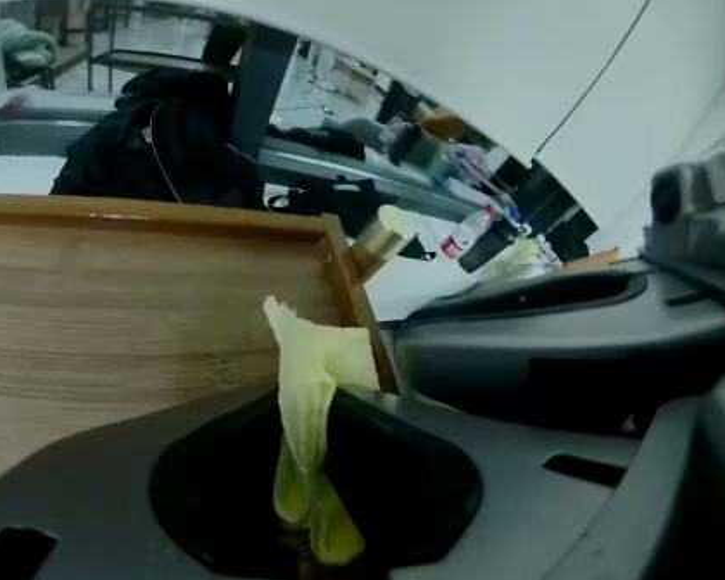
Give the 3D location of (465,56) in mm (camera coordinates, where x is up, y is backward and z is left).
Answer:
(448, -401, -231)

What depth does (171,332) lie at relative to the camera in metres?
0.09

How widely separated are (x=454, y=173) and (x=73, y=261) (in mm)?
1407

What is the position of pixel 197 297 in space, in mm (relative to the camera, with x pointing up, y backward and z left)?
(-5, -106, 76)

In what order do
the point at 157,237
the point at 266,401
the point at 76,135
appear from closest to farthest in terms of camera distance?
the point at 266,401, the point at 157,237, the point at 76,135

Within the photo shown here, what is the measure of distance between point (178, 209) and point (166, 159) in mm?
378

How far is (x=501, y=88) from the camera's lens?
0.49 metres

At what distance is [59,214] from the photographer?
0.225 feet

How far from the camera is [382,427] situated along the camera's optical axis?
75 mm

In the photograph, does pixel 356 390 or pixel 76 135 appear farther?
pixel 76 135

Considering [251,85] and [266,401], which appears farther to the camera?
[251,85]

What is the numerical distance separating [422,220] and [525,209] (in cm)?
97.0

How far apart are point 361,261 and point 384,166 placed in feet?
3.30

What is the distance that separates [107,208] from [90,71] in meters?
1.28

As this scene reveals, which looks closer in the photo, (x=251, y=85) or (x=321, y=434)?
(x=321, y=434)

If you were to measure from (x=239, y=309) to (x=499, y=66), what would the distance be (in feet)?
2.27

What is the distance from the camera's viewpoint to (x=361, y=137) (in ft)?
3.35

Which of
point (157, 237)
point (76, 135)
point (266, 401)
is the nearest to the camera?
point (266, 401)

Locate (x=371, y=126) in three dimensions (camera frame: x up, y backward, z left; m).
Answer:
(0.716, -1.037, -0.069)

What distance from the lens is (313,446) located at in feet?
0.32

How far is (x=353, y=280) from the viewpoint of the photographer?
14.5 centimetres

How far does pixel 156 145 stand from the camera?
31.5cm

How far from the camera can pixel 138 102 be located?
292 mm
